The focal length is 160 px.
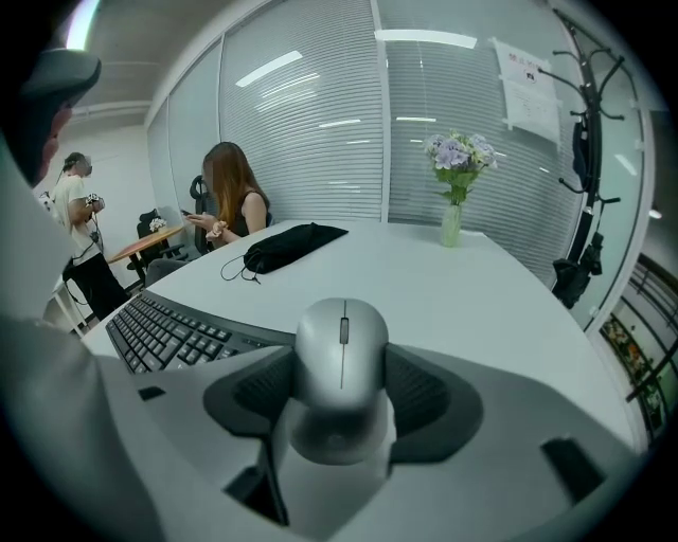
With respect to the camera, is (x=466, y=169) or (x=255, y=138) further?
(x=255, y=138)

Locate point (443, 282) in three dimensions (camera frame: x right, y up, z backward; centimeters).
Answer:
(19.5, -2.5, -26.8)

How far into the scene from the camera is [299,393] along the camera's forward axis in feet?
0.255

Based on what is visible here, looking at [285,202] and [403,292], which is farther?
[285,202]

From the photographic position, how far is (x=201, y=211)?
0.848m

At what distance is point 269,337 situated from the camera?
0.159 m

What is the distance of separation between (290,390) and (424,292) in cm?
24.0

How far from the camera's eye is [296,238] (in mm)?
439

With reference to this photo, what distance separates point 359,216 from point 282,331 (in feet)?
2.217

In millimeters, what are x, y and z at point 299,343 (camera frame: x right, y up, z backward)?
(-25, -47, -92)

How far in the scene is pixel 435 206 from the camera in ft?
1.968

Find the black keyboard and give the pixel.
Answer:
(171, 330)

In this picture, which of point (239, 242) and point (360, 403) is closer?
point (360, 403)

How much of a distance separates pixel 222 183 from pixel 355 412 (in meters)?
0.878

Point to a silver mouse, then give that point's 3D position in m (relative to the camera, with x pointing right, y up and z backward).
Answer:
[342,345], at (0.002, -0.044, -0.085)

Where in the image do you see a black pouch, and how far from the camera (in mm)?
(286, 244), 397 mm

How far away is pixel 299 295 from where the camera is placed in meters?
0.257

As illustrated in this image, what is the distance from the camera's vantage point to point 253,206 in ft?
2.179

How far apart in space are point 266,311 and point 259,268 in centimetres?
14.0

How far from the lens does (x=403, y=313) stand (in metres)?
0.210
